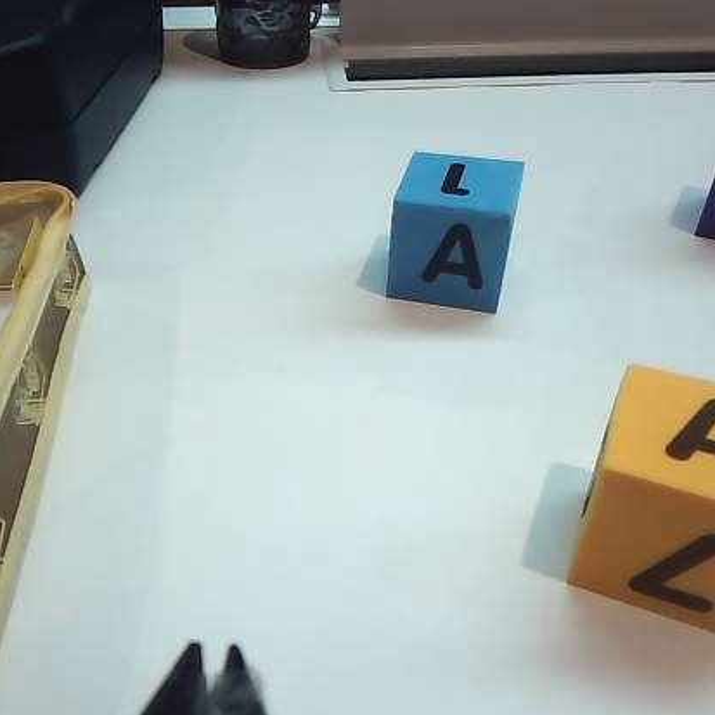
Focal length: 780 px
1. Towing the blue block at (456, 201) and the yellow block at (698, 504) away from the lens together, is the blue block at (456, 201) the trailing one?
no
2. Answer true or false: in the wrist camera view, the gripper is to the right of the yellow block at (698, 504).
false
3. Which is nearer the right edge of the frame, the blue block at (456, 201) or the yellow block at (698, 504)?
the yellow block
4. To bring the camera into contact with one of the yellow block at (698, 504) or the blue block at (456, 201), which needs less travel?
the yellow block
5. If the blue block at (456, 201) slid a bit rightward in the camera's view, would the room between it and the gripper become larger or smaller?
larger
